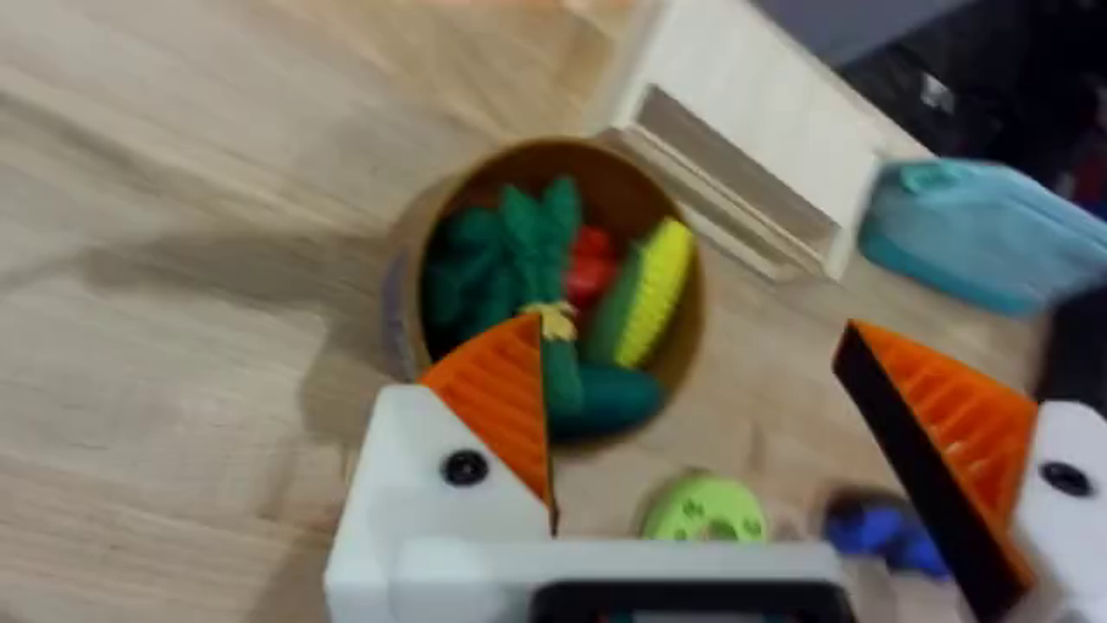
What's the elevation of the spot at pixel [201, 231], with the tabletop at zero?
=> 0.000 m
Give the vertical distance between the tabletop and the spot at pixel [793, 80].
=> 0.050 m
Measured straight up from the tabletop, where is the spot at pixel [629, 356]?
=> 0.092 m
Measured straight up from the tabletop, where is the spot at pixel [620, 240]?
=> 0.062 m
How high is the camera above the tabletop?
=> 0.332 m
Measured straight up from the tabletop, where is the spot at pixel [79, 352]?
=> 0.000 m
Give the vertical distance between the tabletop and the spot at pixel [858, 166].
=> 0.050 m
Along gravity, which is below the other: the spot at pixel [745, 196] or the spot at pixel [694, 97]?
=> the spot at pixel [745, 196]
